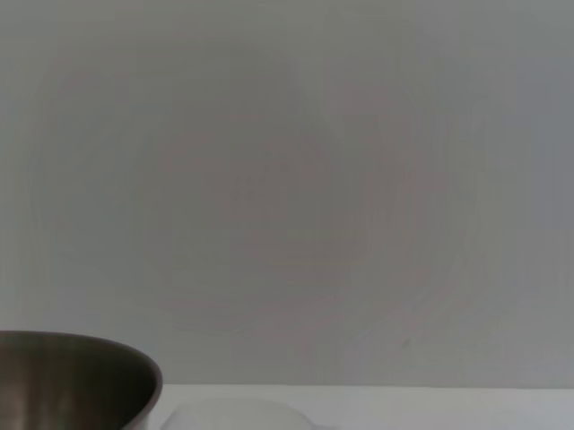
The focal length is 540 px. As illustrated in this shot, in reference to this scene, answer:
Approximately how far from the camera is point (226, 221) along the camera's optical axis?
461 millimetres

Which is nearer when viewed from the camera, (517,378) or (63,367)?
(63,367)

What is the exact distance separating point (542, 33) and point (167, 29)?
29.9cm

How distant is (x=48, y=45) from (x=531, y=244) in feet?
1.402

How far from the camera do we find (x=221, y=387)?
487 mm

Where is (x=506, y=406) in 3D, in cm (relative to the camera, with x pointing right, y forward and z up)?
(17.8, 45.8, -15.9)

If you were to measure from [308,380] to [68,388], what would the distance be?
0.238m

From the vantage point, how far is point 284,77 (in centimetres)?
44.2

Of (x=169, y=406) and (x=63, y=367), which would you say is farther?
(x=169, y=406)

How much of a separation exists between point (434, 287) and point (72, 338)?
295 millimetres

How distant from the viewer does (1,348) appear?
0.305 metres

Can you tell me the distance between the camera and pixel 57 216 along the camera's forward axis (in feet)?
1.520

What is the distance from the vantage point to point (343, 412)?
44.6cm

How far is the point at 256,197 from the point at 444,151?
16.0 centimetres

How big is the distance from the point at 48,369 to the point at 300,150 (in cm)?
24.7

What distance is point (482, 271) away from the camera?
0.467 metres

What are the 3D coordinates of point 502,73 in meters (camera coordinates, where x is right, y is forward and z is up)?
(0.168, 0.440, 0.115)

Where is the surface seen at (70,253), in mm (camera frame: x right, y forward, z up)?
(-191, 469, -32)

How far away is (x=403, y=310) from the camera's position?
0.473 metres

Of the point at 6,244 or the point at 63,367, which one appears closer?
the point at 63,367

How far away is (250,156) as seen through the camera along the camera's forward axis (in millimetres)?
451
